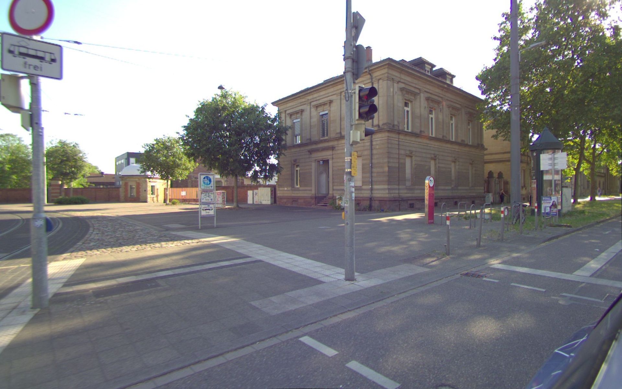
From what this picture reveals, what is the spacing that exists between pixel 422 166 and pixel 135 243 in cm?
2055

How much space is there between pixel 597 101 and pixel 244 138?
26.5m

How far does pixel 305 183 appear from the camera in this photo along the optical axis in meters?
28.0

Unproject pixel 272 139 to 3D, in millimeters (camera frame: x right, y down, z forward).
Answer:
(-2617, -3703, 24394)

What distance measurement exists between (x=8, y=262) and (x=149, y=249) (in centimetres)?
267

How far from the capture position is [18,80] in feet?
13.3

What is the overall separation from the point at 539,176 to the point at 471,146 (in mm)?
10578

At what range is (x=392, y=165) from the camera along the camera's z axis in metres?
21.7

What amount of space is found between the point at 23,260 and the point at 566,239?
15050 millimetres

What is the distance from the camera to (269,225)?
44.2 feet

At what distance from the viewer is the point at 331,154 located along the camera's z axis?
83.3ft

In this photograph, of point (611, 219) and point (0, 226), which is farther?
point (611, 219)

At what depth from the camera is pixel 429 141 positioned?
2471cm

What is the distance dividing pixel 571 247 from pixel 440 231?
3.67 m

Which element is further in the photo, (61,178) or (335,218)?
(61,178)

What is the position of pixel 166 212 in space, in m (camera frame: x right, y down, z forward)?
(-9.83, 1.47, 22.57)

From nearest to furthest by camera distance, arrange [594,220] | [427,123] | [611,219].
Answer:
[594,220]
[611,219]
[427,123]

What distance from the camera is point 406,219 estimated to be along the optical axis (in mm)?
15164

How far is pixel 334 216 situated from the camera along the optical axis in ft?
57.4

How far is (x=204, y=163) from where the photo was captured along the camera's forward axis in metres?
24.1

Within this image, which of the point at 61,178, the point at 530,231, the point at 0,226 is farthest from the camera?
the point at 61,178

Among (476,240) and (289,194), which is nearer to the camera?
(476,240)

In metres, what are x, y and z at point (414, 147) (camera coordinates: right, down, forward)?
(7.86, -3.02, 23.40)
